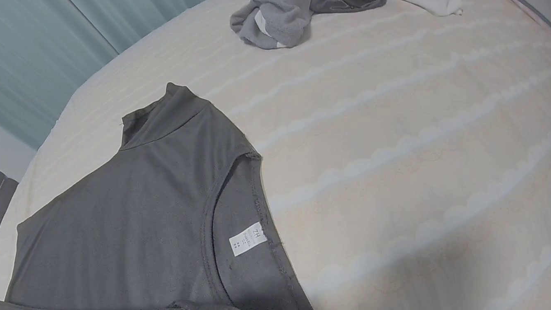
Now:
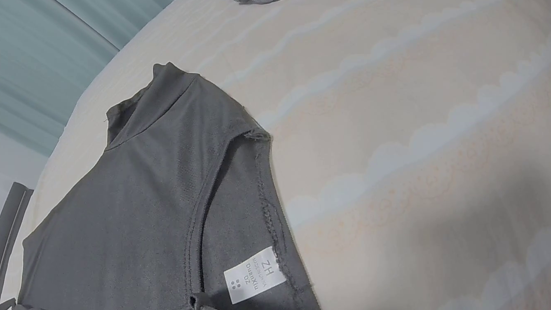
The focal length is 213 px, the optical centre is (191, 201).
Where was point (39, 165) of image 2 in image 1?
[26, 154]
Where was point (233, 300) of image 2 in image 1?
[236, 255]
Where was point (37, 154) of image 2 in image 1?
[23, 144]
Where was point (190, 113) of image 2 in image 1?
[202, 132]
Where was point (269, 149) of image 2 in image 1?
[260, 165]
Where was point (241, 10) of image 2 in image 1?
[246, 50]
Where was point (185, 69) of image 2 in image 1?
[196, 93]
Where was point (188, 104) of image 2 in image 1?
[200, 124]
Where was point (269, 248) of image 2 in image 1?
[258, 223]
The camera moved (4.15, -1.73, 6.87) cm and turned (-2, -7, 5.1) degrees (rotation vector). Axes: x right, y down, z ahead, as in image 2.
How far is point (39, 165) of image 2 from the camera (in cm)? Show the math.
In image 1: (26, 154)
Lens distortion: too large to triangulate
Depth ≈ 218.9 cm
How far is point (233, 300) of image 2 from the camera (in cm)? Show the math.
In image 1: (236, 255)
Lens distortion: too large to triangulate
Depth ≈ 10.7 cm
